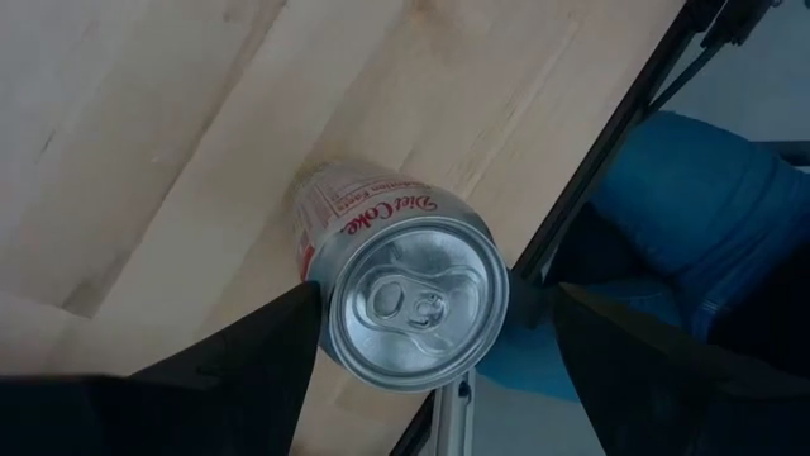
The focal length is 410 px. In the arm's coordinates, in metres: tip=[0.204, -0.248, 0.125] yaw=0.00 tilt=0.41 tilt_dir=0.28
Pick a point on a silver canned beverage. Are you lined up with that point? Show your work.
Silver canned beverage: pixel (398, 252)
Spot straight below the gripper: (431, 292)
Error right in the image ≈ -0.009 m
Error up in the image ≈ 0.012 m
Image right, in the arm's axes = (cos(yaw), sin(yaw)) = (cos(0.00), sin(0.00)) = (1.000, 0.000)
Image up, in the arm's axes = (-sin(yaw), cos(yaw)) = (0.000, 1.000)
Move = error right × image right + error up × image up = -0.009 × (1.000, 0.000) + 0.012 × (0.000, 1.000) = (-0.009, 0.012) m
Target = tip + move = (0.204, -0.248) + (-0.009, 0.012) = (0.195, -0.236) m
Distance to move = √((-0.009)² + 0.012²) = 0.015 m
Lined up (within 0.02 m)? 0.015 < 0.02, so yes
